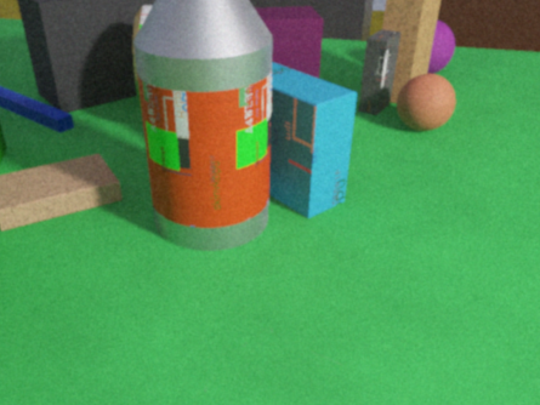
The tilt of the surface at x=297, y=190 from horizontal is 90°.
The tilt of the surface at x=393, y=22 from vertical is 0°.
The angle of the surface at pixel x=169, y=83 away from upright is 0°.
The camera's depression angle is 31°.
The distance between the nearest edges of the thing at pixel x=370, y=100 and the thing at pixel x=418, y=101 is 1.8 cm.
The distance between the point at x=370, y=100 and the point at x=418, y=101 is 5.3 cm.
